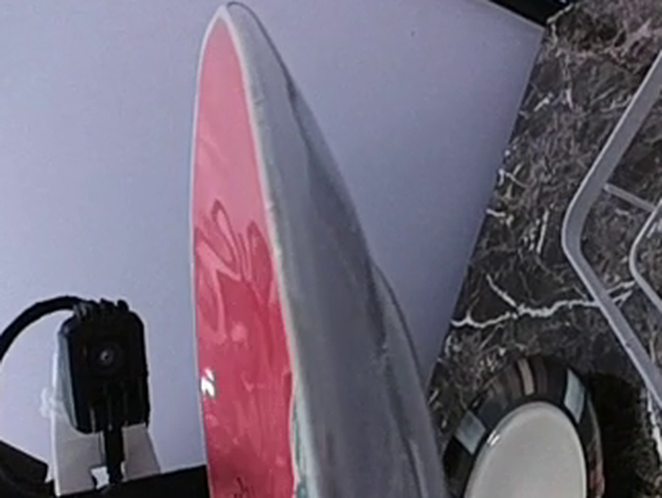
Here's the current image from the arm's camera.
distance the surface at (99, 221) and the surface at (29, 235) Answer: Looks like 0.074 meters.
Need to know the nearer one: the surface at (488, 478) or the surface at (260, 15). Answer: the surface at (488, 478)
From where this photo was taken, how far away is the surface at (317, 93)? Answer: Looks like 0.717 meters.
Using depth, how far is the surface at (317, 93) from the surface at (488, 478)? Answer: Somewhere around 0.417 meters.
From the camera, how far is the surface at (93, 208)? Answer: About 0.679 meters from the camera.
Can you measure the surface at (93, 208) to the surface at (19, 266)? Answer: Looks like 0.095 meters.
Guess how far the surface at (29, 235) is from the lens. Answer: I'd estimate 0.667 meters.
